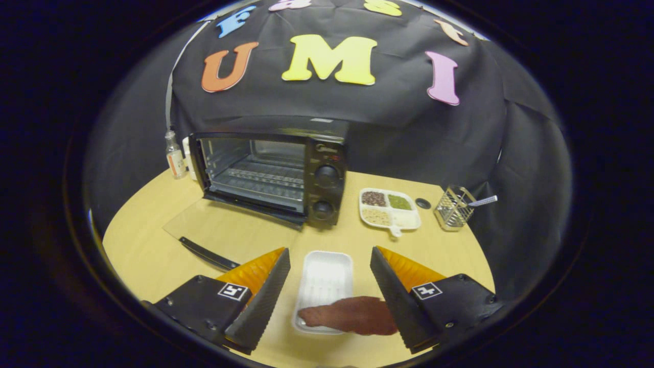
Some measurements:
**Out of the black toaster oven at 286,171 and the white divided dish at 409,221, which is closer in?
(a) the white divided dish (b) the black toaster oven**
a

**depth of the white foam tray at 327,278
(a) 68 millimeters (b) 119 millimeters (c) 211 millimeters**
c

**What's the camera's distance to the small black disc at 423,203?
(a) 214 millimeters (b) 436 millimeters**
b

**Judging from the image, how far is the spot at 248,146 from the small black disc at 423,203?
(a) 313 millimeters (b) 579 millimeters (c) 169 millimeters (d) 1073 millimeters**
b

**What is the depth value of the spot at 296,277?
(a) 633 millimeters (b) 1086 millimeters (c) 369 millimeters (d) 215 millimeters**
d

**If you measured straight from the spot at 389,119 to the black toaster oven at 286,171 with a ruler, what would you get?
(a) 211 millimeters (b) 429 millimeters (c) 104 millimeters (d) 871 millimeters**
b

